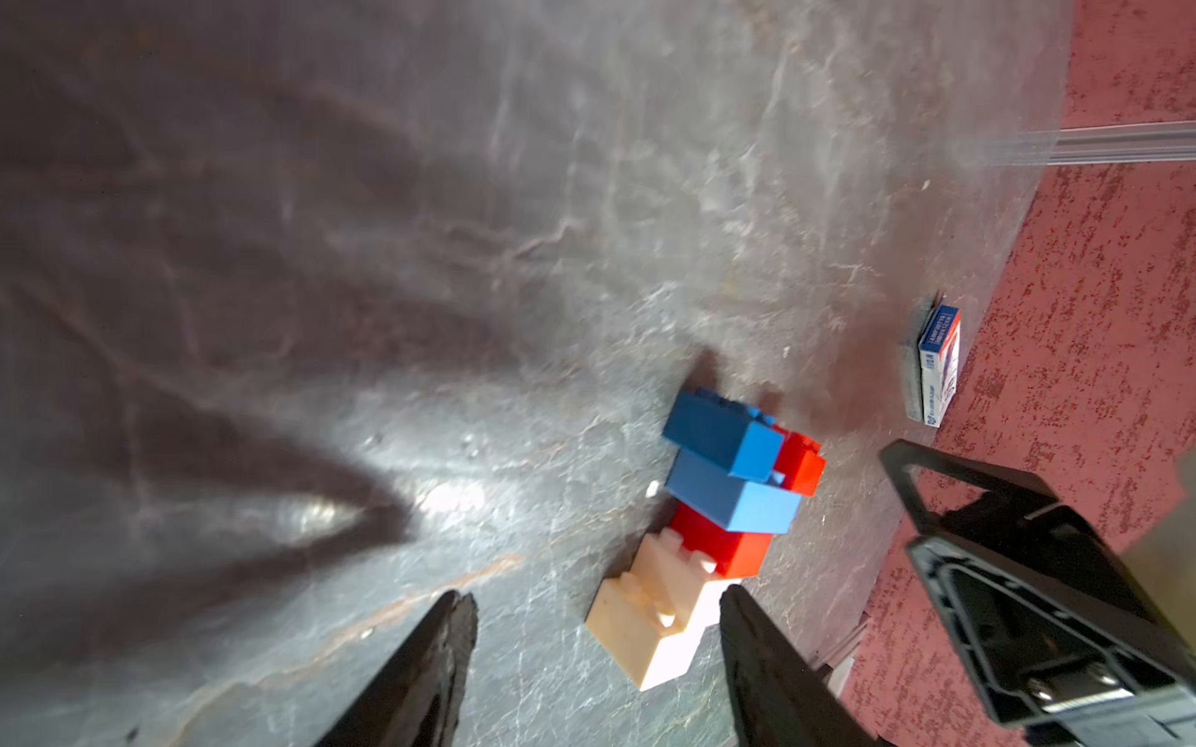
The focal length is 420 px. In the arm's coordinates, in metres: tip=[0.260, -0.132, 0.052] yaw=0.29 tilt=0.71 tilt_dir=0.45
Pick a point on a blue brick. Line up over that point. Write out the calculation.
Blue brick: pixel (745, 507)
Going straight down, the gripper lands at: (504, 514)
Error right in the picture ≈ 0.083 m
Error up in the picture ≈ -0.020 m
Picture right, in the arm's axes = (cos(yaw), sin(yaw)) = (cos(0.29), sin(0.29)) = (0.958, 0.286)
Picture up, in the arm's axes = (-sin(yaw), cos(yaw)) = (-0.286, 0.958)
Move = error right × picture right + error up × picture up = 0.083 × (0.958, 0.286) + (-0.020) × (-0.286, 0.958) = (0.085, 0.005) m
New position = tip + move = (0.260, -0.132) + (0.085, 0.005) = (0.345, -0.127) m
Length of the move = √(0.085² + 0.005²) = 0.085 m
Lined up to begin with (within 0.02 m)? 0.085 ≥ 0.02, so no
